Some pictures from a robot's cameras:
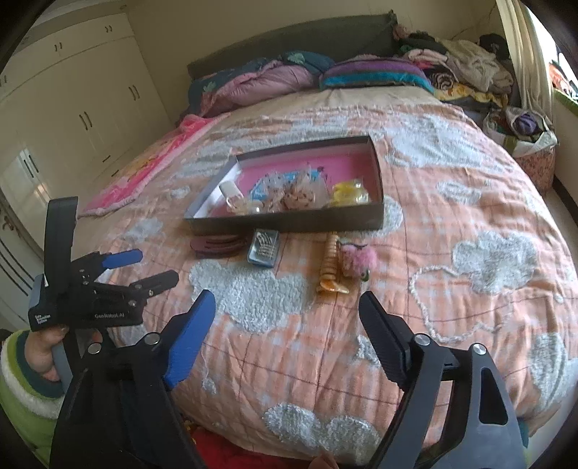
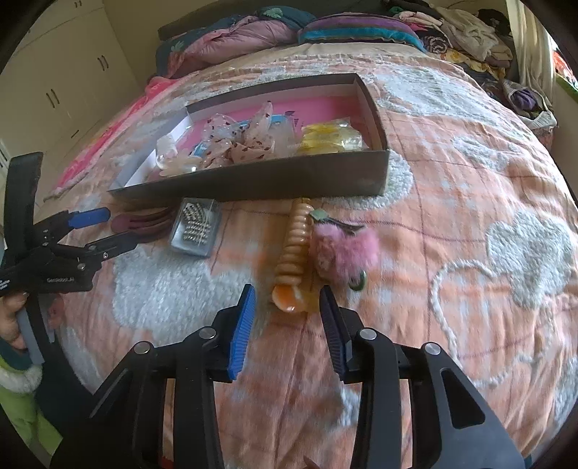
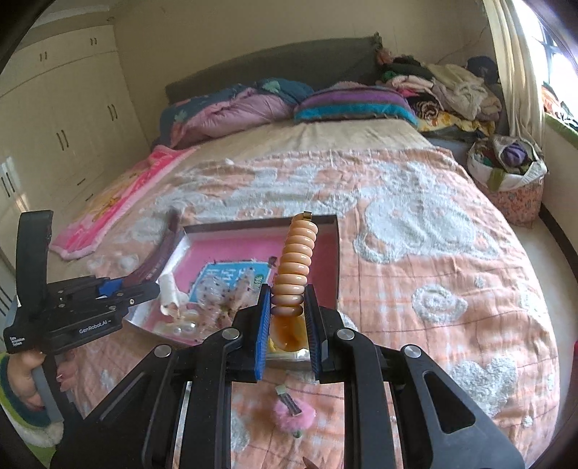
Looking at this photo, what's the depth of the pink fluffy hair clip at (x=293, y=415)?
14.7 centimetres
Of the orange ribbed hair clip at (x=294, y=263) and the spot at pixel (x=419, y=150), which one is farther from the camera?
the spot at pixel (x=419, y=150)
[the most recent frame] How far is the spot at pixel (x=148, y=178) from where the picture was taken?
86.2 centimetres
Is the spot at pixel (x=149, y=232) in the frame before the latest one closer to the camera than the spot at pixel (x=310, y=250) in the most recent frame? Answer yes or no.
no
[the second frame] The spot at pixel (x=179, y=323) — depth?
13.8 centimetres
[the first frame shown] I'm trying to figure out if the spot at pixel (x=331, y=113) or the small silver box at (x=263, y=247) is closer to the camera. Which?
the small silver box at (x=263, y=247)
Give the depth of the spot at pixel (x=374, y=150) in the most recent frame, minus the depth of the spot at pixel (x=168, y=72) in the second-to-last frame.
-34.9 centimetres
